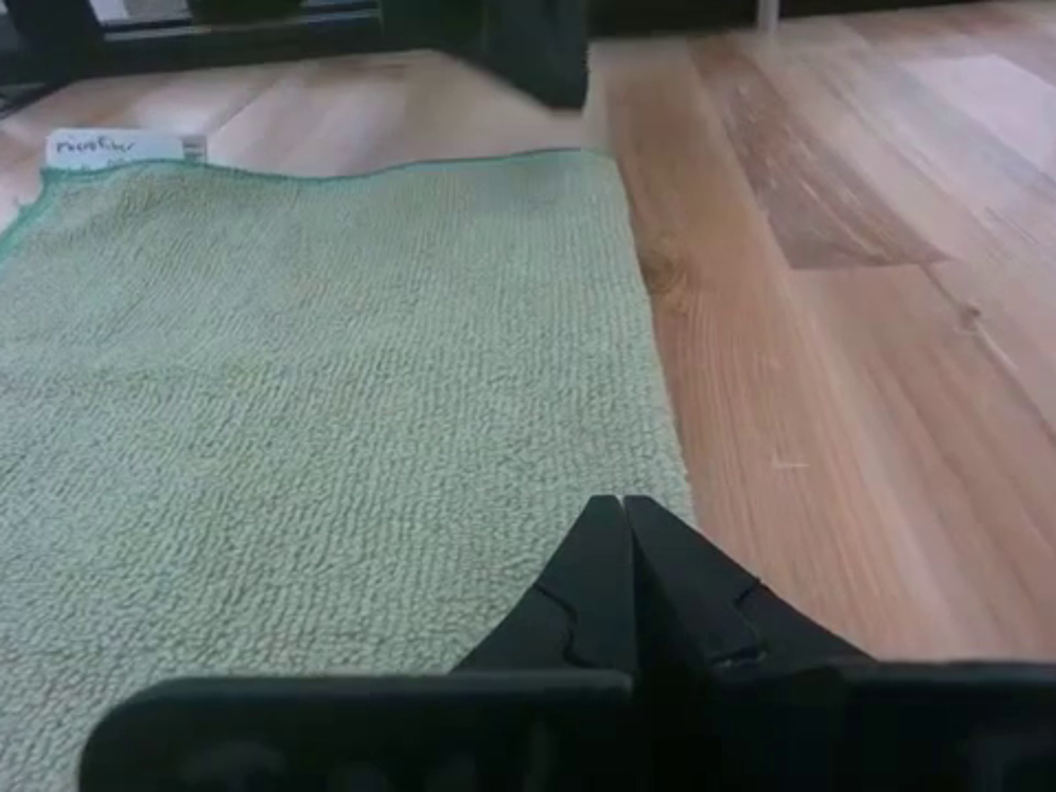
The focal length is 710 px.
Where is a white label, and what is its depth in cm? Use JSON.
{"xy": [137, 150], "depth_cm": 26.6}
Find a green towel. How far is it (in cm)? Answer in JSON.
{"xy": [240, 432], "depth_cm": 14.6}
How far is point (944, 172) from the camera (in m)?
0.22
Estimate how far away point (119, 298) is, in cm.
19.5
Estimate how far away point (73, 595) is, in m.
0.12
